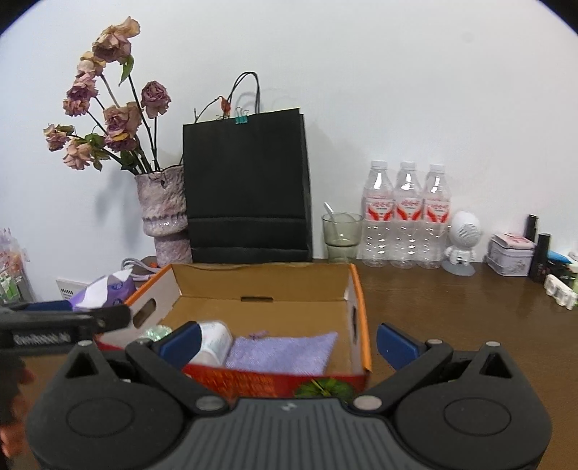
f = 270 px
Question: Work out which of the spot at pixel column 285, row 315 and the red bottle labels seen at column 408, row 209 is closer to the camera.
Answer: spot at pixel column 285, row 315

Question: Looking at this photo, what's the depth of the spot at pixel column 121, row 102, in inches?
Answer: 22.2

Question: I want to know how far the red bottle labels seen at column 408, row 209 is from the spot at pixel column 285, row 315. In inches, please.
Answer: 12.5

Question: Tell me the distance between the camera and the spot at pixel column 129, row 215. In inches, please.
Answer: 28.1

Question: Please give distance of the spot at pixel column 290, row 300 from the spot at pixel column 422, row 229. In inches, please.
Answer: 12.2

